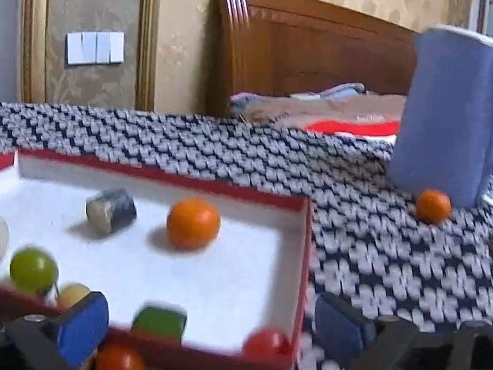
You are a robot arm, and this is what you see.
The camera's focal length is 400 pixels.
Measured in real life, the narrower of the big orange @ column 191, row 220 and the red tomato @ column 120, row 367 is the red tomato.
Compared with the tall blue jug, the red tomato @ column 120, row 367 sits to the left in the photo.
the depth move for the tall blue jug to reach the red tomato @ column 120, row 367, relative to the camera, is closer
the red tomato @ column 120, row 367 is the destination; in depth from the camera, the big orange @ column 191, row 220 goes closer
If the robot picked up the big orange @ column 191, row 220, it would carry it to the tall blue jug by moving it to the right in the frame.
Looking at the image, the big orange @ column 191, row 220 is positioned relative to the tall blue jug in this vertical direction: down.
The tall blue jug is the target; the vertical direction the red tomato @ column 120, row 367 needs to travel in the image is up.
